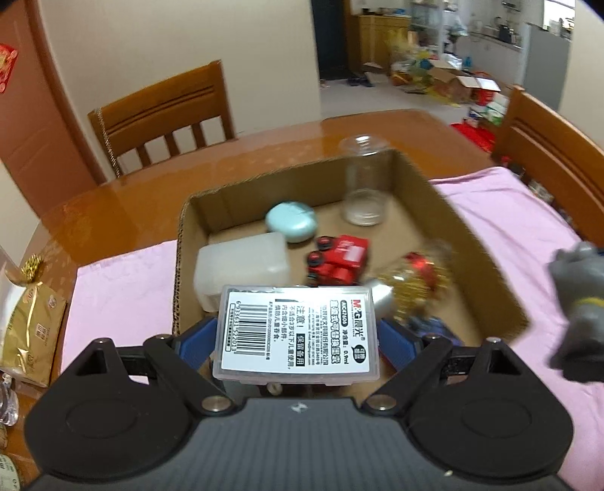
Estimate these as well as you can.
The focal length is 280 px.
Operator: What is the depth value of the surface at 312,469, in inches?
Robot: about 1.6 in
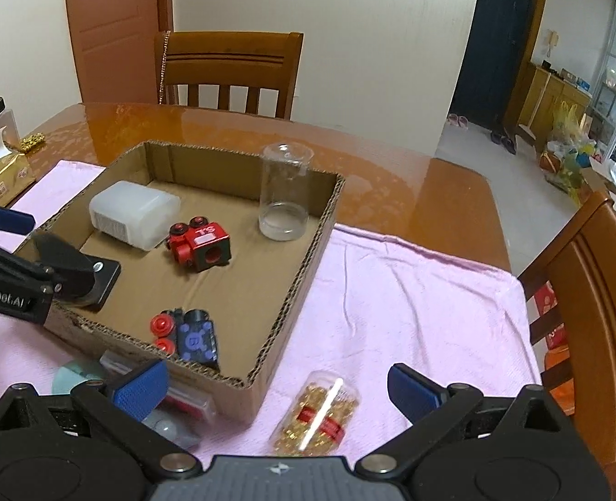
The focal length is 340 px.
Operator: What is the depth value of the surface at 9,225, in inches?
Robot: about 7.5 in
